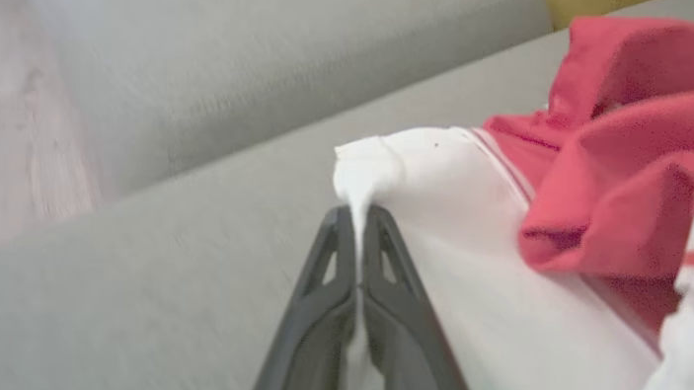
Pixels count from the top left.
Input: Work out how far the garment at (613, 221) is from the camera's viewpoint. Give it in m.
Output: 0.138
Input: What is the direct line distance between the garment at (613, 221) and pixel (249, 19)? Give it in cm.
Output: 44.8
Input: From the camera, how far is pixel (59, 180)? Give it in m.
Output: 0.904
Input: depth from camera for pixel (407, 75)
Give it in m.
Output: 0.527
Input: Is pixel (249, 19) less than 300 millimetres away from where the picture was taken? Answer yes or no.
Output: No
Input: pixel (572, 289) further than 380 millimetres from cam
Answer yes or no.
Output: No
